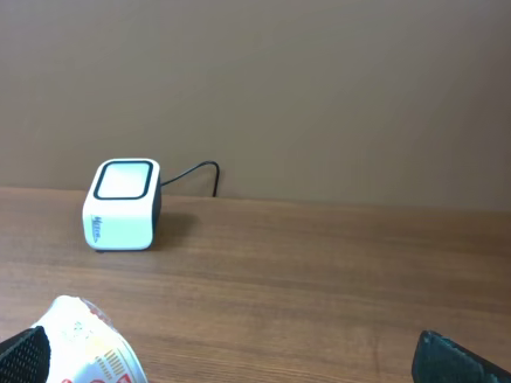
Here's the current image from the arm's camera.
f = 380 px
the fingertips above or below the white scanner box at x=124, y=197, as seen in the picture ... below
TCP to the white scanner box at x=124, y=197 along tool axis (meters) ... 0.378
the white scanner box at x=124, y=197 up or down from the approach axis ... down
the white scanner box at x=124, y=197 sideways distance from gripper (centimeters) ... left by 14.1
